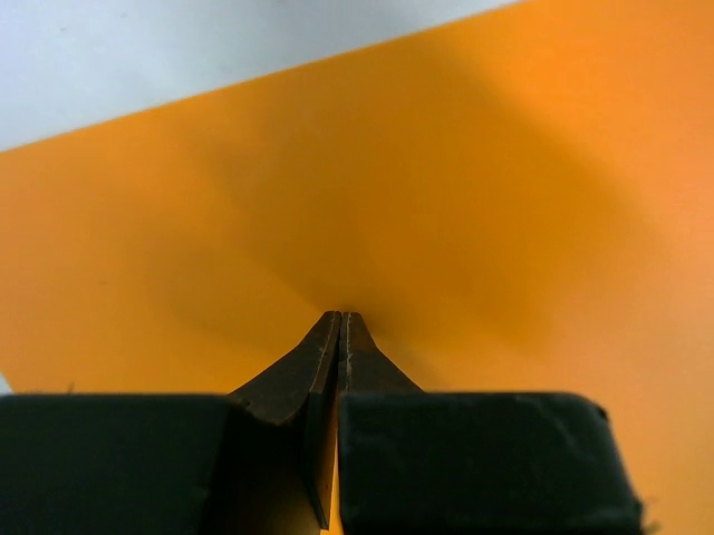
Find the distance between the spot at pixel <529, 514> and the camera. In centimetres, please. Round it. 3 centimetres
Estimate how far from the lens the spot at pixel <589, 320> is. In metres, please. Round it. 0.13 metres
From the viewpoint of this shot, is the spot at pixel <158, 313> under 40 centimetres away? Yes
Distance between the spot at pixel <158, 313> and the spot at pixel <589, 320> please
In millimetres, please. 151 millimetres
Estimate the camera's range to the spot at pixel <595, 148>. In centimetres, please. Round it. 11 centimetres
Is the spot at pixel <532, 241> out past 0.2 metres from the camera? No
